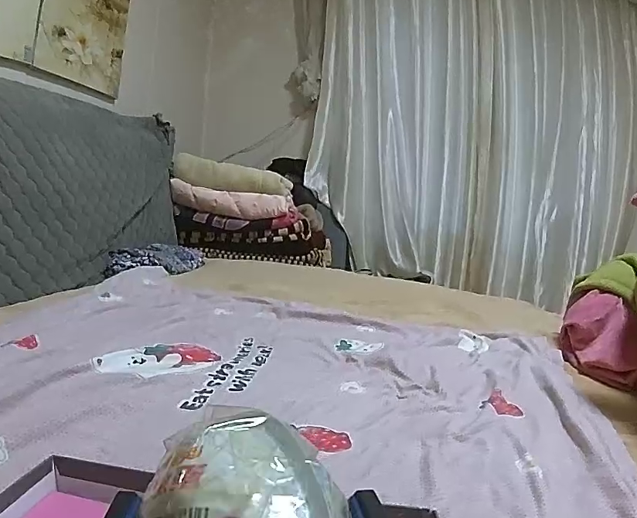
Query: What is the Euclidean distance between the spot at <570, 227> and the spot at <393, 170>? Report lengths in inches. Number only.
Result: 45.4
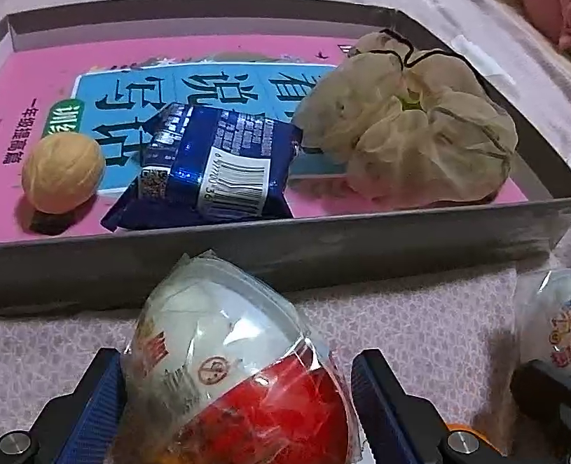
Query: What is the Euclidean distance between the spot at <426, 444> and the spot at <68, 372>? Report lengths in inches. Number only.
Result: 4.2
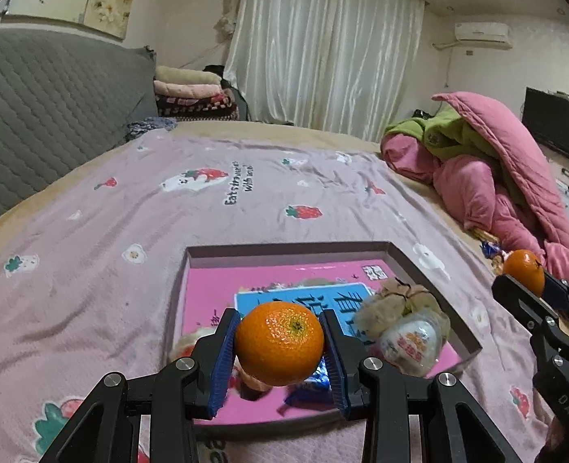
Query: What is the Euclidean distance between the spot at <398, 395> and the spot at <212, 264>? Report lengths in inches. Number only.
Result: 11.4
